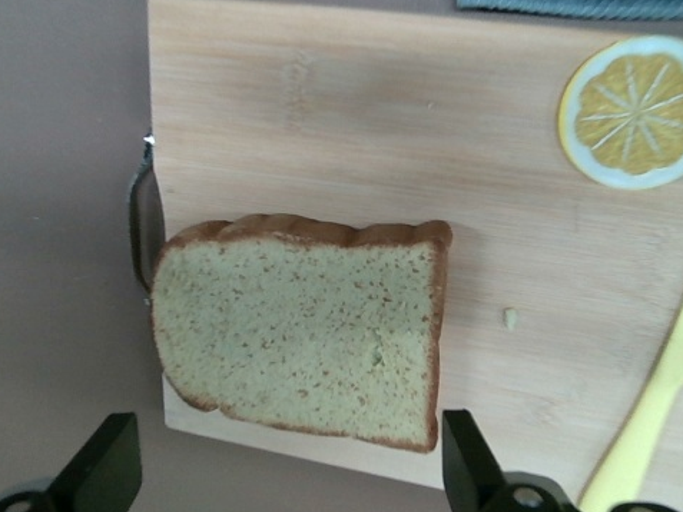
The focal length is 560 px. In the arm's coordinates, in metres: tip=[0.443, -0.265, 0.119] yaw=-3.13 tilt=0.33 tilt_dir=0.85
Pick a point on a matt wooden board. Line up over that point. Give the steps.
Matt wooden board: at (340, 105)
Spot straight below the gripper: (346, 284)
Gap right in the picture ~ -0.006 m
Gap up in the picture ~ 0.077 m
Picture right, in the arm's axes = (cos(yaw), sin(yaw)) = (cos(-3.13), sin(-3.13)) = (-1.000, -0.012)
Picture up, in the arm's axes = (-sin(yaw), cos(yaw)) = (0.012, -1.000)
Move = gap right * picture right + gap up * picture up = -0.006 * (-1.000, -0.012) + 0.077 * (0.012, -1.000) = (0.007, -0.077) m
New position = tip + move = (0.443, -0.265) + (0.007, -0.077) = (0.450, -0.342) m
Length of the move = sqrt(0.007**2 + (-0.077)**2) = 0.077 m
Lined up before moving (within 0.02 m)? 0.077 >= 0.02, so no
